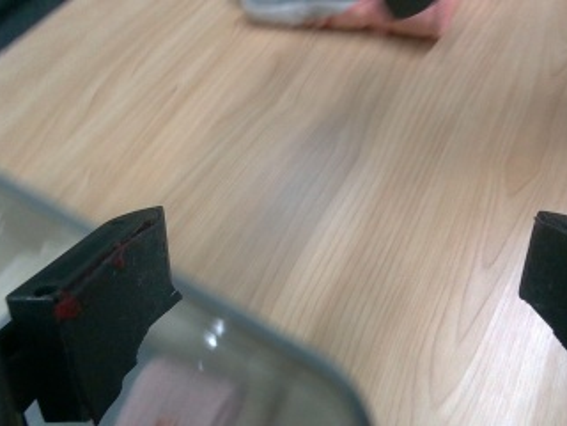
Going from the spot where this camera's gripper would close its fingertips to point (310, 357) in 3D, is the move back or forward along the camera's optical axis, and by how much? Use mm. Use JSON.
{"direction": "forward", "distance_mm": 108}

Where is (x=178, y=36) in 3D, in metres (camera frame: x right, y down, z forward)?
(-0.101, -0.170, 0.377)

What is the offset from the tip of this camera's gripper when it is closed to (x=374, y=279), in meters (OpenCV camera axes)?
(0.040, 0.034, 0.125)

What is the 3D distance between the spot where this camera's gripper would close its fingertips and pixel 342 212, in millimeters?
153

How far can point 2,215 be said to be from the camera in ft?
0.80

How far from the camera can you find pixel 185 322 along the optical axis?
0.785 feet

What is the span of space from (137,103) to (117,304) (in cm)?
30.1

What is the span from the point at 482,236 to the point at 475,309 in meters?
0.05

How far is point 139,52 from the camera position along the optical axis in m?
0.37

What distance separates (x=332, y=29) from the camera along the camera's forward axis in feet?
1.17

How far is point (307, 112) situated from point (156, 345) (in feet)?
0.66

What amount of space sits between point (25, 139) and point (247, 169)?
0.640ft

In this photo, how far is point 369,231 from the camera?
253 millimetres

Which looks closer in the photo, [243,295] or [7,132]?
[243,295]

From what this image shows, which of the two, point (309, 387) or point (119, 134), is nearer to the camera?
point (309, 387)

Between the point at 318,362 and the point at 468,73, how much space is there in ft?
0.85

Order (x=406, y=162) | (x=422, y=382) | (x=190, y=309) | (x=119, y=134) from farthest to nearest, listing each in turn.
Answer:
(x=119, y=134) → (x=406, y=162) → (x=190, y=309) → (x=422, y=382)

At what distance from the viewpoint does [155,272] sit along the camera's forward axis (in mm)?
88

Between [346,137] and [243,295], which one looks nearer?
[243,295]

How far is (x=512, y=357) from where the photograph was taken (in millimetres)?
205

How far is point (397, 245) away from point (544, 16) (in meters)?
0.27

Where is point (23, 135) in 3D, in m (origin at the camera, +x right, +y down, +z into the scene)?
(-0.218, -0.065, 0.337)

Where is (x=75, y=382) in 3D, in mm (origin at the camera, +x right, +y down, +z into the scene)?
(-34, 28, 65)

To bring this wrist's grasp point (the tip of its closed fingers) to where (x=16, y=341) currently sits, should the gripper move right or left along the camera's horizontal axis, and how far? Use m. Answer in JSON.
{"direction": "left", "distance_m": 0.060}

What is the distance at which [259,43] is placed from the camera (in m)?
0.36

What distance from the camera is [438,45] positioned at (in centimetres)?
33.0

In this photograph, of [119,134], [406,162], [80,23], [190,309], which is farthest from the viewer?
[80,23]
